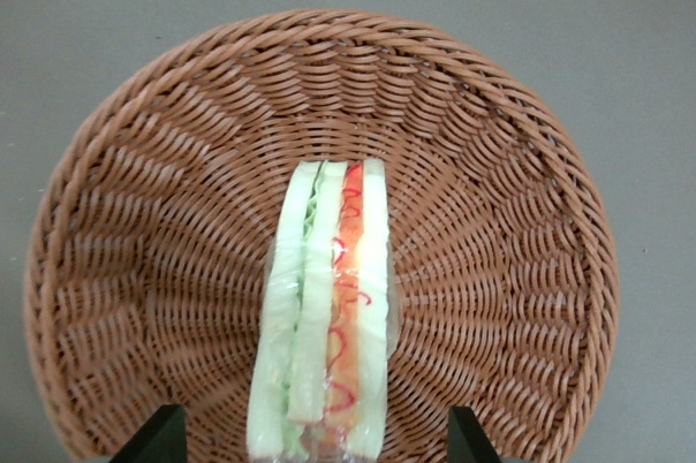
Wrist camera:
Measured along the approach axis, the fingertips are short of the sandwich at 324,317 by 1.5 centimetres.
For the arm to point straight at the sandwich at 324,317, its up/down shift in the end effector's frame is 3.2 centimetres up.
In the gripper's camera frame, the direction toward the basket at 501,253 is up.
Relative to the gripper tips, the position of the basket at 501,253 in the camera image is higher.
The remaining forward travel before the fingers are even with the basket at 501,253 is 11.2 centimetres.
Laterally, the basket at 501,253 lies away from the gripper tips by 10.1 centimetres to the right.
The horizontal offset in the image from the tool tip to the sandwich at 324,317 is 0.1 centimetres to the right.
